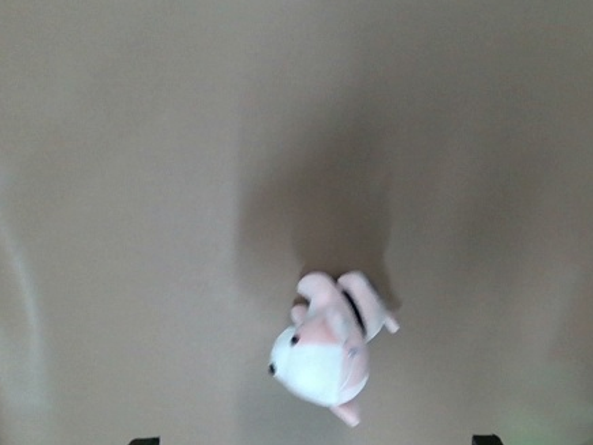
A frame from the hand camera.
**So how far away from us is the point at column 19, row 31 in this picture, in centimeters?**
56.8 centimeters

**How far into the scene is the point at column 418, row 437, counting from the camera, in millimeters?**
863 millimeters

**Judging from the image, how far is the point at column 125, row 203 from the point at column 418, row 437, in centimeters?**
60.2 centimeters

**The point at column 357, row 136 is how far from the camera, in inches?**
24.0 inches

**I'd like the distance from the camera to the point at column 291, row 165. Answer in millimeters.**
629 millimeters

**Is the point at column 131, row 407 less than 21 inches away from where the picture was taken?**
No

